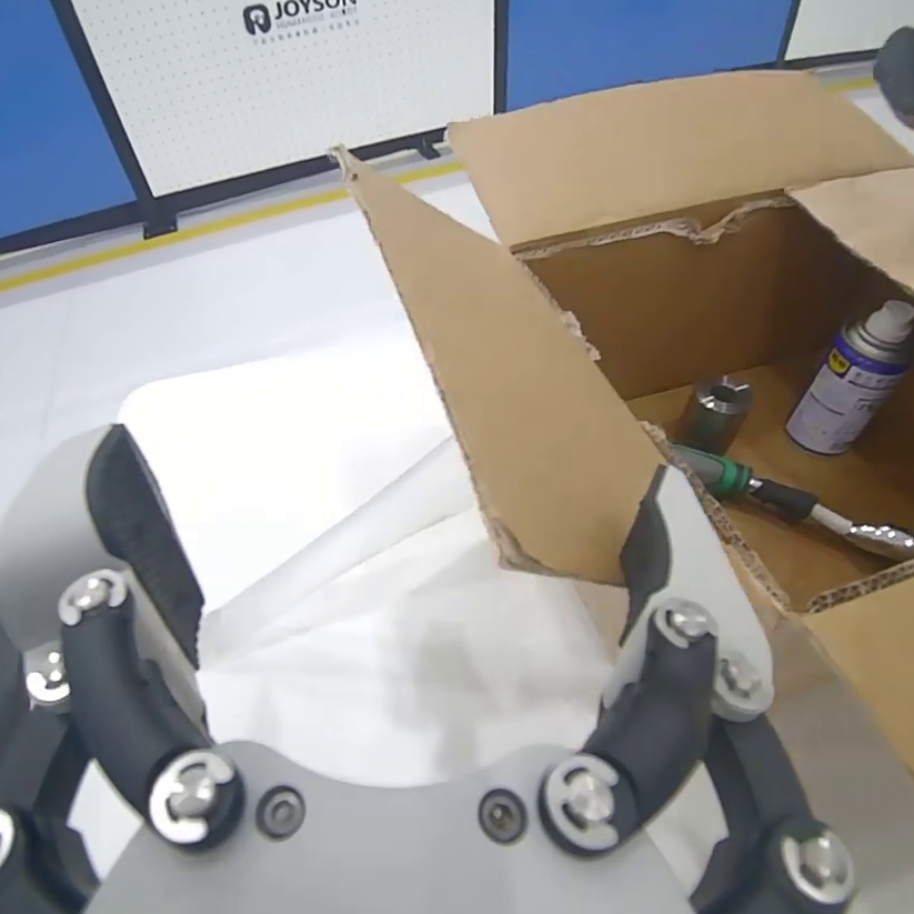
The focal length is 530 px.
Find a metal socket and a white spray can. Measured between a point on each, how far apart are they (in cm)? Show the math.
Metal socket: pixel (721, 408), depth ≈ 32.3 cm
White spray can: pixel (850, 380), depth ≈ 31.8 cm
Offset in the image plane ≈ 8.4 cm
Depth offset = 32.3 − 31.8 = 0.5 cm
Straight-line distance = √(offset in the image plane² + depth offset²) = √(8.4² + 0.5²) = 8.4 cm
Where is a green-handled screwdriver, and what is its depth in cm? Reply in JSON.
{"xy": [776, 500], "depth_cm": 32.3}
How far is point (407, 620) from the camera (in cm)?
33.3
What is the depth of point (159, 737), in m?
0.063
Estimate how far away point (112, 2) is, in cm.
160.8
